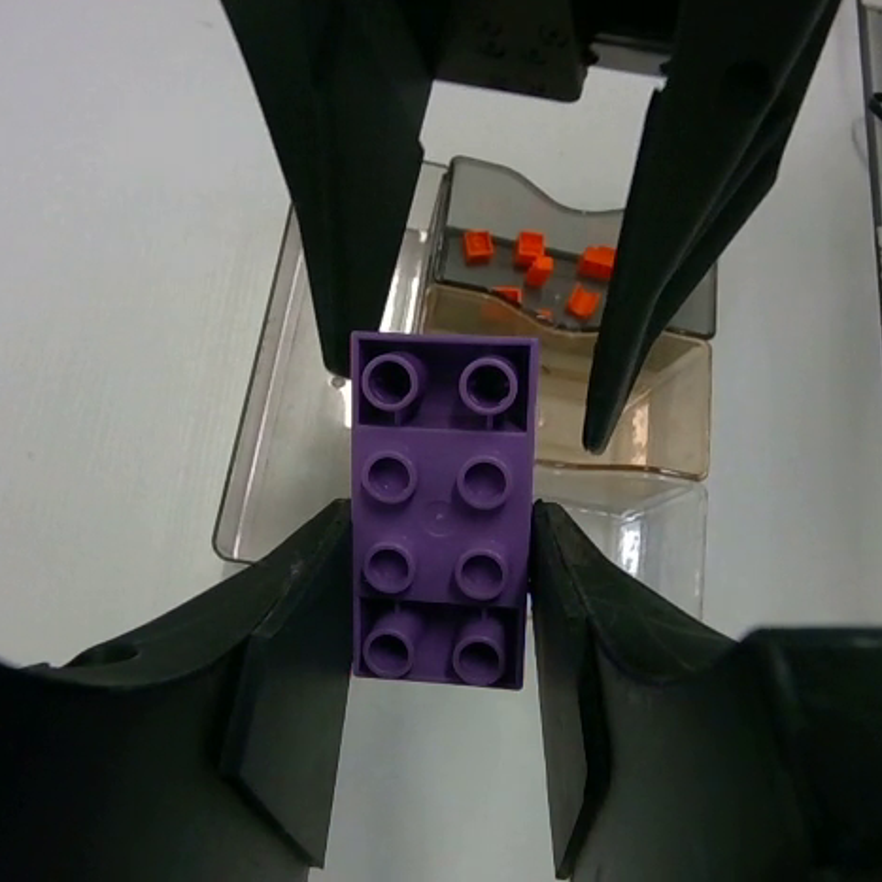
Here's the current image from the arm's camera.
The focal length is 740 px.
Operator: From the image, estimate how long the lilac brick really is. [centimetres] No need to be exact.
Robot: Taking its longest dimension, the lilac brick measures about 6 cm.
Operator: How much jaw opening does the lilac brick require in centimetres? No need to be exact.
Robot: The width of the lilac brick is 3 cm.
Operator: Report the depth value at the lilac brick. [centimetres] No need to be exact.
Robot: From the lens, the lilac brick is about 13 cm away.
